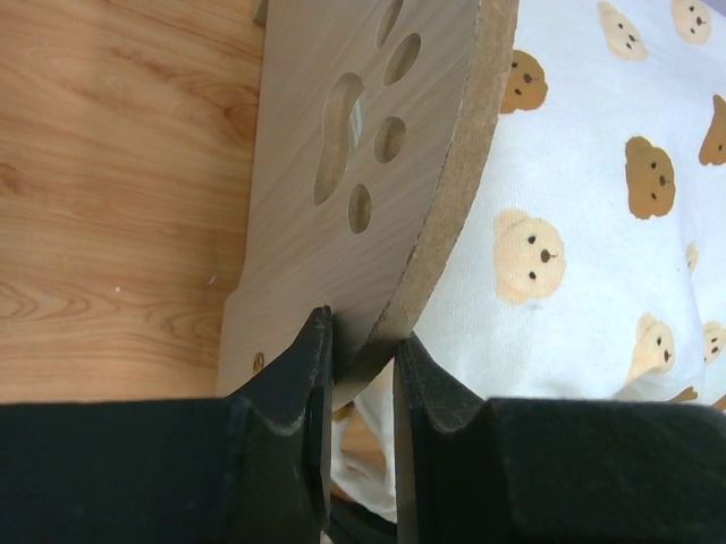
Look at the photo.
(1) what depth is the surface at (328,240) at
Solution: 14.8 cm
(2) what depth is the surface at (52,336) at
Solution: 28.9 cm
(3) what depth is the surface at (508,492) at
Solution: 3.1 cm
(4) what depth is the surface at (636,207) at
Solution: 21.0 cm
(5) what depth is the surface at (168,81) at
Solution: 34.3 cm
